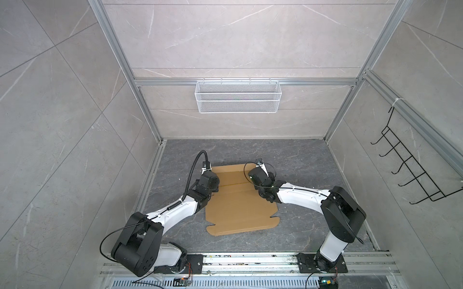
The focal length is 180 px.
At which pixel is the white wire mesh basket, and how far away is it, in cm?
(221, 96), 91.9 cm
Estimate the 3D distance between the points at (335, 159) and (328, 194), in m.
0.799
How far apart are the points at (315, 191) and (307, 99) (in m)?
0.692
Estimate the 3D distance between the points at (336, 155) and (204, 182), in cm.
96.1
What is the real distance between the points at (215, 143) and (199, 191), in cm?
56.4
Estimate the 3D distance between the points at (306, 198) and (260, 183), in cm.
19.8
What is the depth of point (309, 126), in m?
1.214
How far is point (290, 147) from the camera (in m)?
1.188
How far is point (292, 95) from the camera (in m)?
1.026
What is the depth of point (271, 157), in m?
1.133
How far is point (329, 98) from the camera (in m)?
1.041
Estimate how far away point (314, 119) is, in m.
1.159
